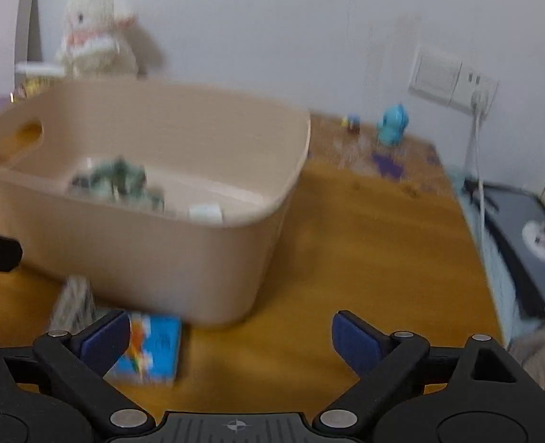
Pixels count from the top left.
**At what distance from the camera does the spot at (526, 285) appear?**
434 mm

**Does the camera see the spot at (5, 202) at a greater distance than the spot at (130, 84)? (Y/N)**
N

**Depth-wise, which is further back, the spot at (55, 218) or the spot at (439, 242)?**
the spot at (439, 242)

**what is distance between the spot at (526, 285) and the spot at (5, 202)**
637 mm

**what depth is the spot at (255, 177) at**
386 mm

**In this picture, how far from the camera is the spot at (422, 233)?**
406 mm

**Could you work out the distance between the spot at (130, 84) and the spot at (55, 218)?**
213 mm

**Estimate the real-world distance between the spot at (255, 177) and the spot at (439, 242).**
233 mm

